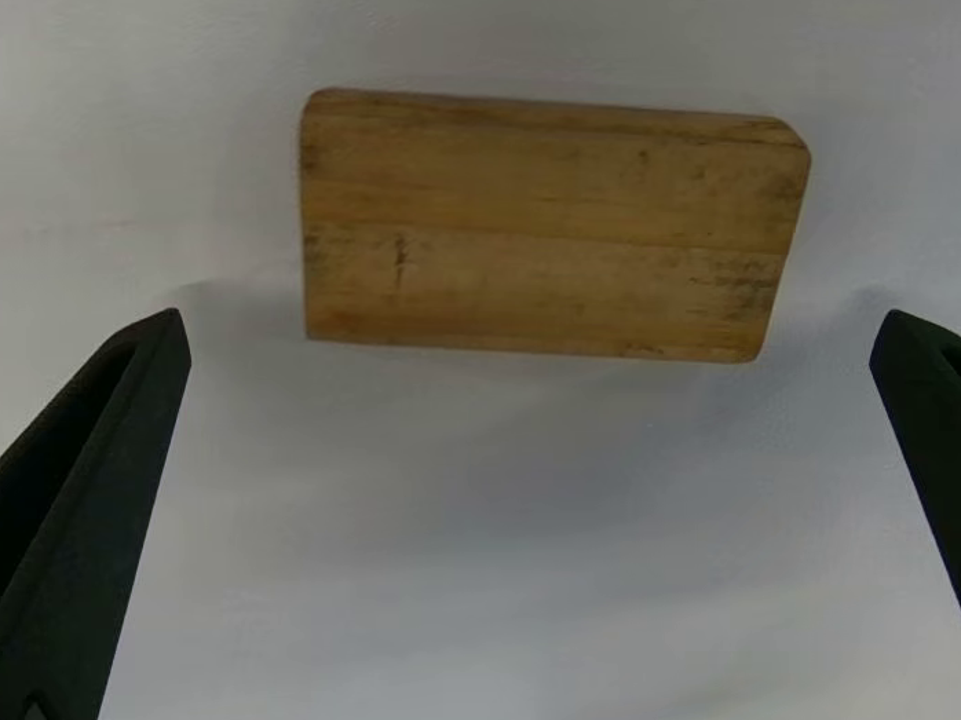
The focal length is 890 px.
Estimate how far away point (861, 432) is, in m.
0.152
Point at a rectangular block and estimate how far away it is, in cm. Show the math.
Pixel: (547, 223)
Opposite edges: (299, 213), (790, 244)
Span in pixels = √((790 - 299)² + (244 - 213)²) = 492 px
Real span ≈ 6.2 cm
Distance from the camera = focal length × real span / span in pixels = 890 × 6.2 / 492 = 11.2 cm
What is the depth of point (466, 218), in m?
0.113
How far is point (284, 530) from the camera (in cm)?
16.9
